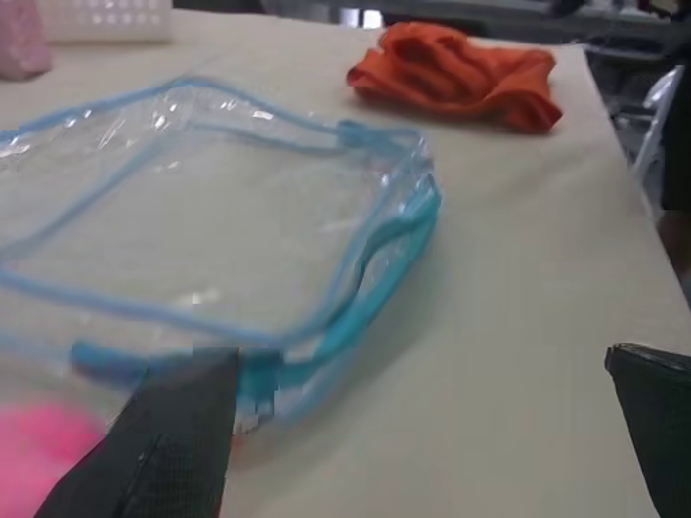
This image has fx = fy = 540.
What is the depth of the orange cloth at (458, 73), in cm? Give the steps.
Physical size ~ 16.0 cm
Edge pixels: (367, 55), (550, 93)
Size in pixels = sqrt((550 - 367)**2 + (93 - 55)**2) = 187 px
Depth = focal length * physical size / size in pixels = 540 * 16.0 / 187 = 46.2 cm
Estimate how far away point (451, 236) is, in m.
0.279
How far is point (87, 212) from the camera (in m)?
0.268
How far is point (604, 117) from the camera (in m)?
0.485
